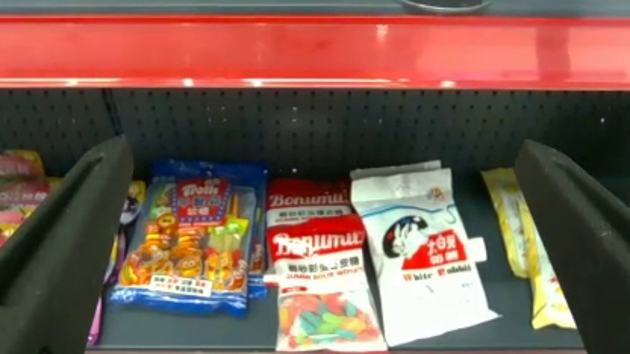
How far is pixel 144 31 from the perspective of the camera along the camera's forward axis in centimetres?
26.5

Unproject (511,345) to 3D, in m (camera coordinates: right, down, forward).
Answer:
(0.222, 0.194, 0.573)

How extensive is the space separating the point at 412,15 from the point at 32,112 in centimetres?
59.0

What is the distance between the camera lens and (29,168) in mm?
709

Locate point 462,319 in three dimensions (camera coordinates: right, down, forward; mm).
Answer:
(169, 167, 579)

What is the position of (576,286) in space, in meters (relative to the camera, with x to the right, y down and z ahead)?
(0.052, 0.022, 0.102)

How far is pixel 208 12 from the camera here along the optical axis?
0.265m

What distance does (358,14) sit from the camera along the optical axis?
0.269 meters

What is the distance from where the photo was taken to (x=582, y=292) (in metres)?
0.100

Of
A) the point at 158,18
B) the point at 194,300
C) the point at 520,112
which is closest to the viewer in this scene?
the point at 158,18

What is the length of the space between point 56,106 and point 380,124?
447mm

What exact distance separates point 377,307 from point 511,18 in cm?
40.4

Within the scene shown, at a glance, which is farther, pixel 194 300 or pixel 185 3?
pixel 194 300

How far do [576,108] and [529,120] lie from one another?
0.063m

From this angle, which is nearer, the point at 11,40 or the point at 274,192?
the point at 11,40

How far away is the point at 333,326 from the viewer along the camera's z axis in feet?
1.844

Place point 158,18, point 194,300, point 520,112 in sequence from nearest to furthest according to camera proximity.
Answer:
1. point 158,18
2. point 194,300
3. point 520,112

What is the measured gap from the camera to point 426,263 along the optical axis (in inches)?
23.76

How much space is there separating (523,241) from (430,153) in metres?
0.173

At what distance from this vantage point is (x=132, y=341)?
546mm

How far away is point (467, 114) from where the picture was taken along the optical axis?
2.272ft

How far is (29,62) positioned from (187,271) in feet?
1.175

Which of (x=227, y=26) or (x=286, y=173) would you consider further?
(x=286, y=173)
